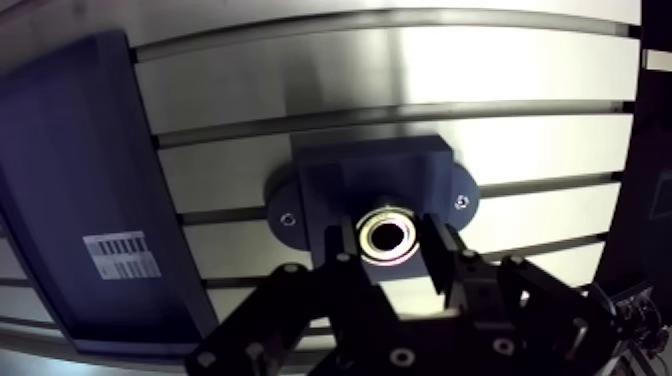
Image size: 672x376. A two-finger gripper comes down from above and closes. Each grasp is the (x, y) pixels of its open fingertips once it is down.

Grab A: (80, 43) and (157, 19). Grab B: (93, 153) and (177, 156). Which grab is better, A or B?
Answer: A

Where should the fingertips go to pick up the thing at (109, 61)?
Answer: [[97, 91], [156, 89]]

